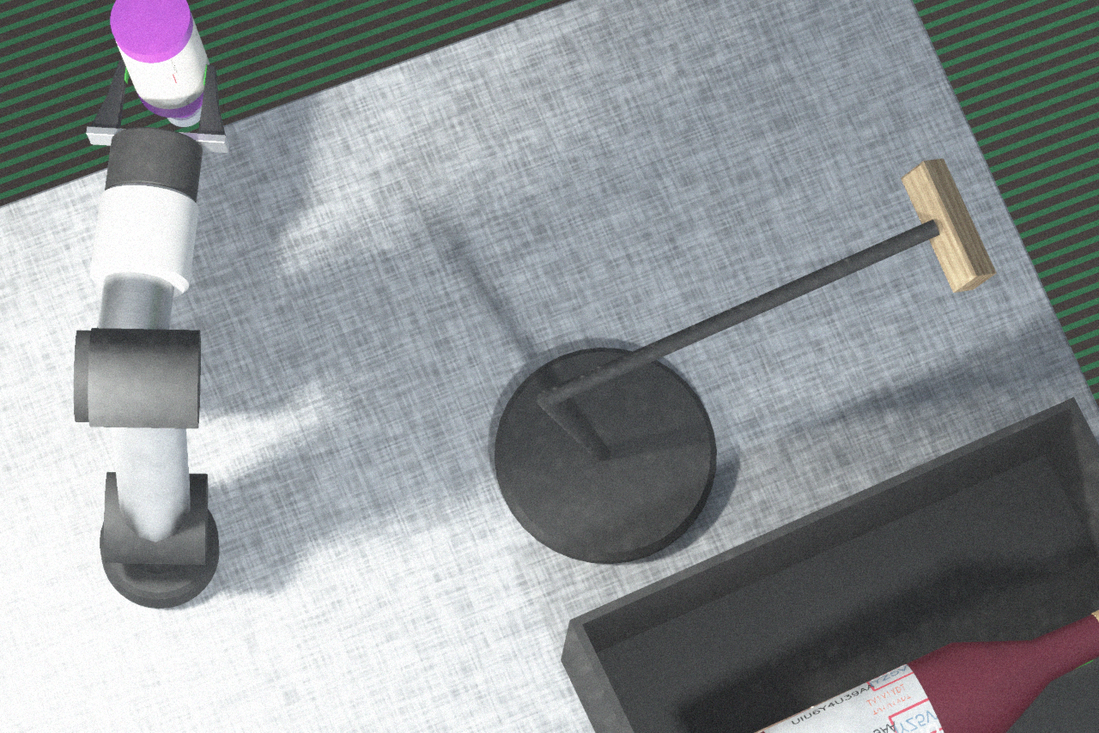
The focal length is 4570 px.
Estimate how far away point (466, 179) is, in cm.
342.7
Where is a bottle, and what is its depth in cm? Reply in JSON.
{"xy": [162, 56], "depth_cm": 321.2}
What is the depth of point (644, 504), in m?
3.340
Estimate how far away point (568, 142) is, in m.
3.440
